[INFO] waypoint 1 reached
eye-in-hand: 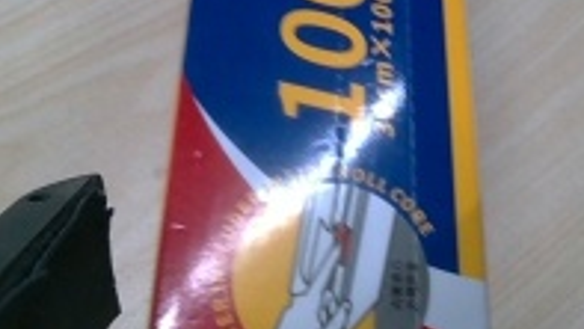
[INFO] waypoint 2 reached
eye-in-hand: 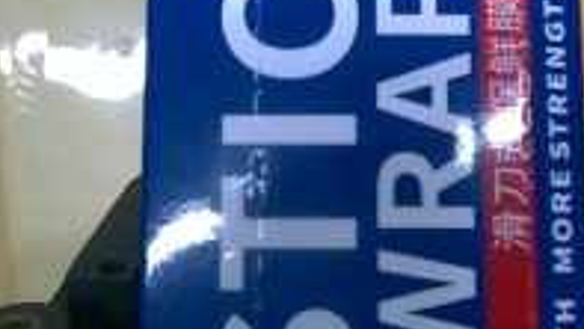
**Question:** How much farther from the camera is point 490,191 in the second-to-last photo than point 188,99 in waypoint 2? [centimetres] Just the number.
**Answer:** 9.0

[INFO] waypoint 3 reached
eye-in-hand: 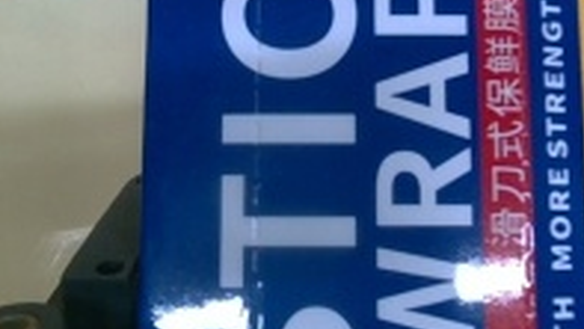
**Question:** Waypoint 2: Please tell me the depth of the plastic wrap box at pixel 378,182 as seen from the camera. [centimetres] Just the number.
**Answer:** 7.2

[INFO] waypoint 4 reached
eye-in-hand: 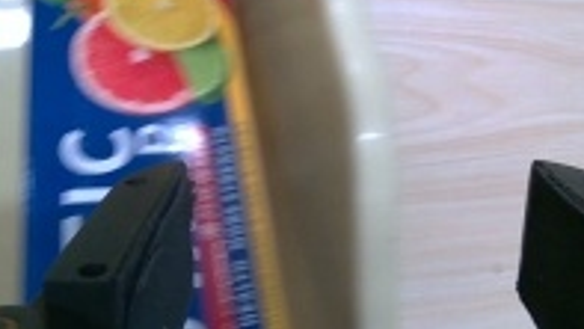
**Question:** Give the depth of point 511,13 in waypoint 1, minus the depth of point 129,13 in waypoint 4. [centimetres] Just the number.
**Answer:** 2.6

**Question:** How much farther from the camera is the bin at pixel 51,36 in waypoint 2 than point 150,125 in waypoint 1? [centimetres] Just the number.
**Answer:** 16.7

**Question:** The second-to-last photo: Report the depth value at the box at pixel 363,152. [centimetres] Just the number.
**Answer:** 7.1

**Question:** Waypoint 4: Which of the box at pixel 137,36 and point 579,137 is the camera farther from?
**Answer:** point 579,137

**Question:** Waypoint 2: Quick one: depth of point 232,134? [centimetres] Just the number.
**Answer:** 7.2

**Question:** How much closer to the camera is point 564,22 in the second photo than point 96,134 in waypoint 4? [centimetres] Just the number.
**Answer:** 7.3

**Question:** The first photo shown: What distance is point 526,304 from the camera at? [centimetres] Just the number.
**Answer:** 15.2

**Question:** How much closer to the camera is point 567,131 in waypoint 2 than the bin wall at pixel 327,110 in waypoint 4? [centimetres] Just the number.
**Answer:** 6.9

